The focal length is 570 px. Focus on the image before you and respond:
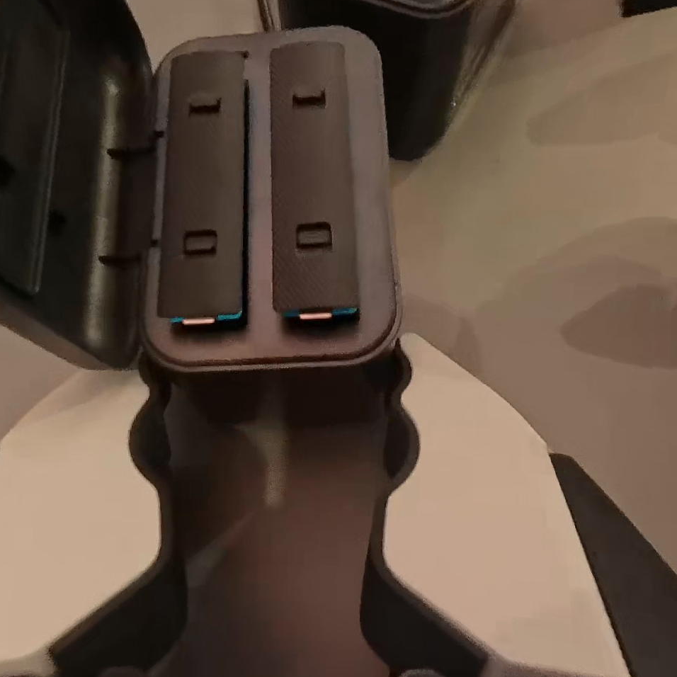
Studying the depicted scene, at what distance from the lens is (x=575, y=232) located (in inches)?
6.46

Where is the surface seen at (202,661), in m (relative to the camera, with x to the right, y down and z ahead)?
(-0.032, 0.075, 0.123)

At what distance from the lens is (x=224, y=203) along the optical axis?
4.00 inches

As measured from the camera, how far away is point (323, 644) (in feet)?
0.410

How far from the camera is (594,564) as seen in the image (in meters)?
0.075

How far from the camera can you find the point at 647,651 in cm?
6.5

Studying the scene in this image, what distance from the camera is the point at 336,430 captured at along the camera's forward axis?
0.143 metres

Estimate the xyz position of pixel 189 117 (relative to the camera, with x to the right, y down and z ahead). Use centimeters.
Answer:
(-2.9, -4.1, 10.9)

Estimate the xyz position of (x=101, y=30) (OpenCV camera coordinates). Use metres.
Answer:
(-0.047, -0.060, 0.113)

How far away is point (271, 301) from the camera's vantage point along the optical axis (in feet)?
0.331

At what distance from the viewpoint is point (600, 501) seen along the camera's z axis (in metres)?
0.086

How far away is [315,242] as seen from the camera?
10.0 centimetres
